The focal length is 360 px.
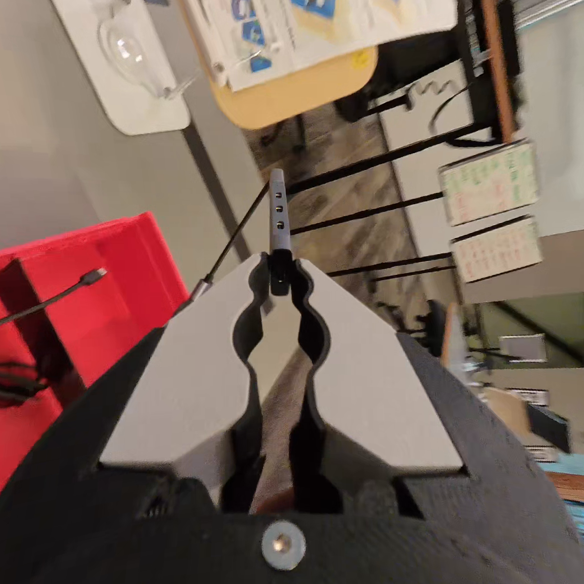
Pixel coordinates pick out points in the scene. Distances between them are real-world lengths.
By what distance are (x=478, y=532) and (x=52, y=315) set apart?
454mm

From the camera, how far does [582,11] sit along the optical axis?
3346mm

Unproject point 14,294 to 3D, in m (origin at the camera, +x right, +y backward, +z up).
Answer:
(-0.261, -0.331, -0.002)

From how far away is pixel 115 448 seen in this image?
6.4 centimetres

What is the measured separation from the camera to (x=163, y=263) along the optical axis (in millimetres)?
427

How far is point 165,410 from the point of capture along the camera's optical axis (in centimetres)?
7.2

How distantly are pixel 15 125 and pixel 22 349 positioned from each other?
24.8 centimetres

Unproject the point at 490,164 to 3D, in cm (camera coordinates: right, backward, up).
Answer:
(75.5, -141.8, 48.5)

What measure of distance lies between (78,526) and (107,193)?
508 millimetres

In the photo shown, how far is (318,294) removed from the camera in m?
0.109

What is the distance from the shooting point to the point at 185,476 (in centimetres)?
6.2

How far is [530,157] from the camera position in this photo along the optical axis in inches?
54.85

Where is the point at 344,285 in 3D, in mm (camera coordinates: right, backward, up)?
(402, -2882, 47)

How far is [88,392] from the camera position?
0.075 m

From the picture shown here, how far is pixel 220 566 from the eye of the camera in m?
0.047
